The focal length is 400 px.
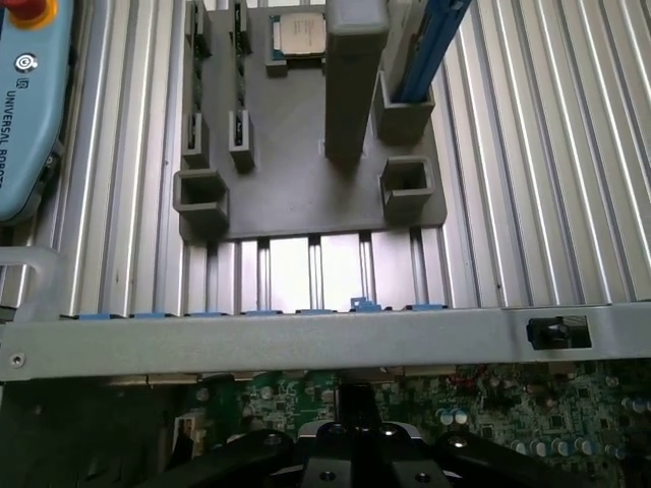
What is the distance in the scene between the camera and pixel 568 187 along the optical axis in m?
0.325

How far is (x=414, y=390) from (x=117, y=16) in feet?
1.356

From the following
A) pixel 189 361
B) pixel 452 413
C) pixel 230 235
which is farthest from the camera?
pixel 230 235

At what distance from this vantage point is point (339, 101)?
0.804ft

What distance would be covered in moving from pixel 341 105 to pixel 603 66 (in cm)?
27.8

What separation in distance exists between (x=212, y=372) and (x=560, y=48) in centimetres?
41.5

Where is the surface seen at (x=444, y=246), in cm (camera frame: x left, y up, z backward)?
(-9.2, 0.2, -30.9)

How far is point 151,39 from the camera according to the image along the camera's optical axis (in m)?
0.362

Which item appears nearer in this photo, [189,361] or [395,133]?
[189,361]

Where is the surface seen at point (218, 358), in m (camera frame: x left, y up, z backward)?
(0.032, -0.033, -0.120)

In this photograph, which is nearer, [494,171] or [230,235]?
[230,235]

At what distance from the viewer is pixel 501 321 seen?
0.124 m

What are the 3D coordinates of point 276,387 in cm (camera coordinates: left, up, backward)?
(3.2, -9.1, -26.2)

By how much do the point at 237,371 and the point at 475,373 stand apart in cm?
19.5

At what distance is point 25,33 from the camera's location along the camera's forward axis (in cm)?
31.2

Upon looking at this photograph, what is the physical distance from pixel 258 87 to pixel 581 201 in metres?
0.281

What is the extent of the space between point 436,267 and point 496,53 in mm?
213

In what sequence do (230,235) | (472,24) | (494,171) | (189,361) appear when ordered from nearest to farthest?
(189,361) < (230,235) < (494,171) < (472,24)

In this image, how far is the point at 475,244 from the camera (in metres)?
0.310

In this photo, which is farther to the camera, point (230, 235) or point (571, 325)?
point (230, 235)

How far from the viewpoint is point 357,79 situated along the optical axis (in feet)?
0.729

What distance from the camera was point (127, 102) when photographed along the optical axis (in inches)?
13.47

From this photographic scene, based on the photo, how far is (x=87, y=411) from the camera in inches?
6.41
